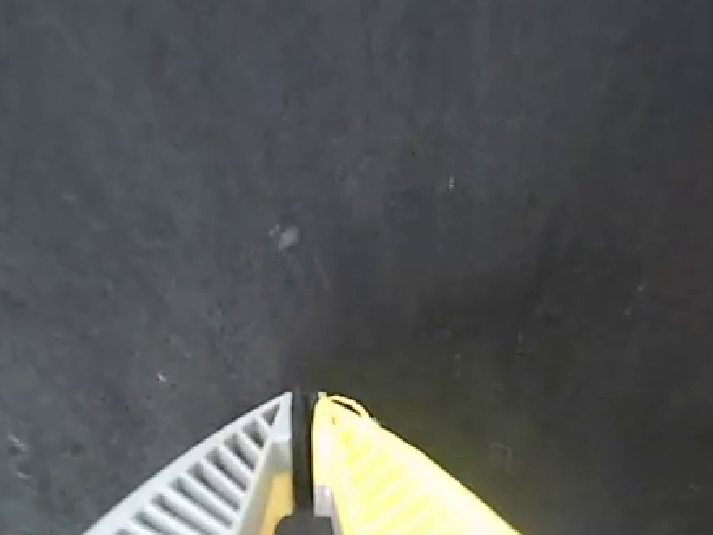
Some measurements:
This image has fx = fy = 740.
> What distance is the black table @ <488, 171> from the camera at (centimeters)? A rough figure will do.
It's roughly 13 centimeters from the lens.
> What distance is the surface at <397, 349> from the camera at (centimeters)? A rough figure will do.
It's roughly 13 centimeters from the lens.
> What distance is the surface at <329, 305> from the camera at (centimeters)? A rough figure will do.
It's roughly 13 centimeters from the lens.
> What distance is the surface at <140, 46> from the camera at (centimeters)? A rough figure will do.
It's roughly 12 centimeters from the lens.
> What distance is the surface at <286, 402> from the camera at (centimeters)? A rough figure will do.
It's roughly 12 centimeters from the lens.
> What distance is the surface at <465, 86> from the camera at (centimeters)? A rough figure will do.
It's roughly 12 centimeters from the lens.
